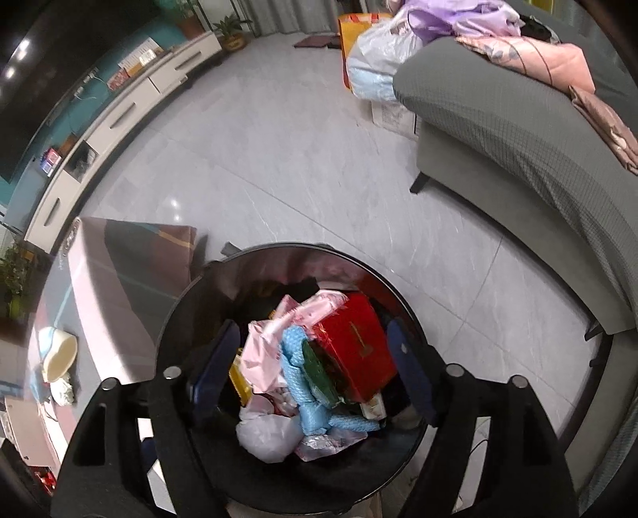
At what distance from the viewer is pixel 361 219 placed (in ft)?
2.134

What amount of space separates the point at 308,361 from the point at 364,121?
87.1 centimetres

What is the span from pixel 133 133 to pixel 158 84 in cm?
39.7

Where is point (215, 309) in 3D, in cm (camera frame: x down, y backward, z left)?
(4.9, -22.1, 9.8)

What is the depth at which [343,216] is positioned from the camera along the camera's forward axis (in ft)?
2.176

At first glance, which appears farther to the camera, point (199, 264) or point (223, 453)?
point (199, 264)

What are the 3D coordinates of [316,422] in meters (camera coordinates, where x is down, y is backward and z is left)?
(0.154, -0.195, 0.000)

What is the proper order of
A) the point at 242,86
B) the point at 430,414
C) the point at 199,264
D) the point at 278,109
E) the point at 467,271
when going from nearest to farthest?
1. the point at 430,414
2. the point at 467,271
3. the point at 199,264
4. the point at 278,109
5. the point at 242,86

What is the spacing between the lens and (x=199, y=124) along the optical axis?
1043mm

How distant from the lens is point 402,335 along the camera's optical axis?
0.315 ft

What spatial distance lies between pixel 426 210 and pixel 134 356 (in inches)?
27.72

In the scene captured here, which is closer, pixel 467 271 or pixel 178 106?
pixel 467 271

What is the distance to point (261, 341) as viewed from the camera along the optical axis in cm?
21.8

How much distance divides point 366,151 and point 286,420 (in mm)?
765

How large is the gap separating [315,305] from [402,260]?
0.418m

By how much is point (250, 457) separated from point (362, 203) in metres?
0.634

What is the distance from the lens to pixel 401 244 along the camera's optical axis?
0.603m

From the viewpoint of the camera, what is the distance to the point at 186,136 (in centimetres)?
102.8

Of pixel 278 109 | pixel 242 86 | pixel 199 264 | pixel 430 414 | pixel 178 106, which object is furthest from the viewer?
pixel 178 106

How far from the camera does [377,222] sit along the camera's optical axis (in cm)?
63.8

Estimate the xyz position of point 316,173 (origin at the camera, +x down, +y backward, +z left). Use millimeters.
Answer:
(-269, -740, -1)

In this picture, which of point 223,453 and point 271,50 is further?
point 271,50

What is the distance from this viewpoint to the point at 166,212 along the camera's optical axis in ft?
2.737
